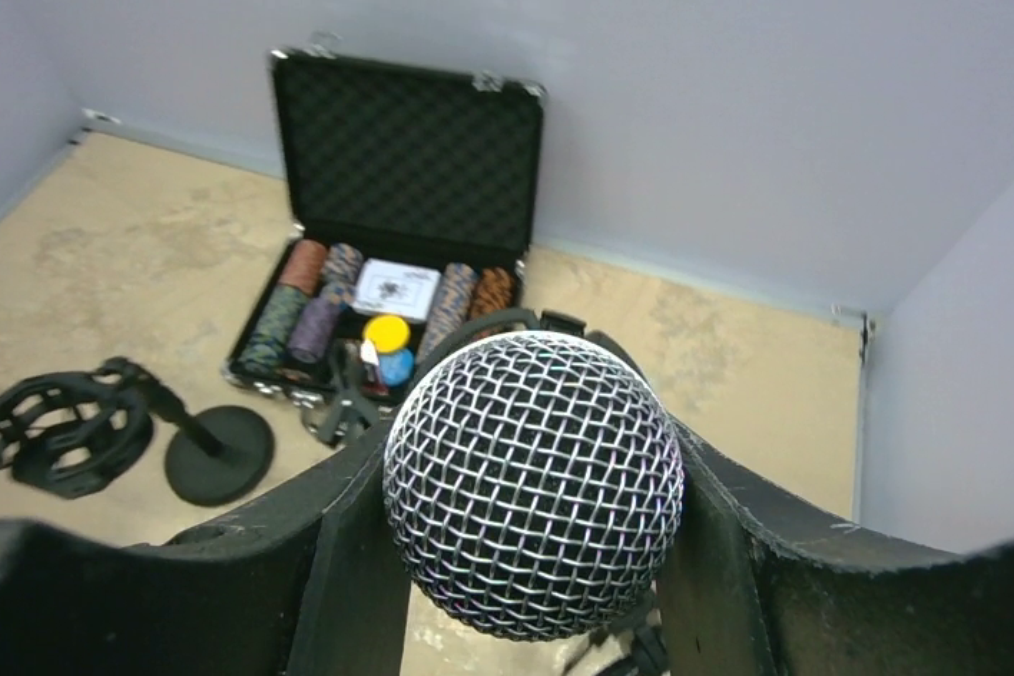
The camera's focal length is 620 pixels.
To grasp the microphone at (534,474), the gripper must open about 4.7 centimetres.
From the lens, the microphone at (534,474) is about 8.9 centimetres away.
